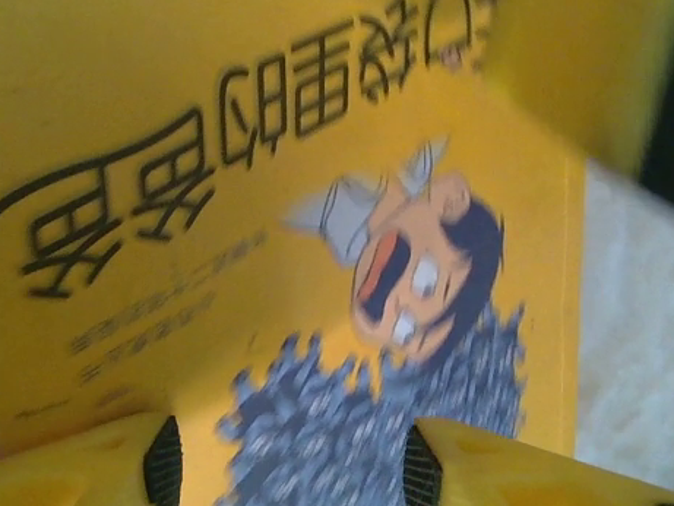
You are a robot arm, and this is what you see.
Question: Ranking pixel (46, 221) and pixel (301, 220) by distance from the camera, which comes out farther?
Answer: Pixel (301, 220)

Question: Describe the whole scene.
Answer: A yellow book cover with large dark Chinese-style characters and a cartoon face with a wide-open mouth fills most of the view. Below the face is a mass of blue-grey shapes, and a pale surface shows at the right. Yellow gripper fingers with dark ridged pads reach in from the bottom edge, and a blurry yellow and black object is at the top right.

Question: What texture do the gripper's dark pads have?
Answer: They have fine parallel ridges.

Question: Measure the straight-line distance from pixel (0, 125) to the yellow book at (312, 170).
Answer: Roughly 0.050m

Question: Camera-to-pixel (655, 338) range?
Answer: Roughly 0.241m

Question: Is it the yellow book at (312, 170) or pixel (122, 218) that's farther from the camera?
Answer: The yellow book at (312, 170)

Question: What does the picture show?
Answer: It shows a yellow, illustrated cover with a cartoon face, seen close up with gripper fingers in the foreground.

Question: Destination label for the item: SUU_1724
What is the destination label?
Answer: The destination label is SUU_1724.

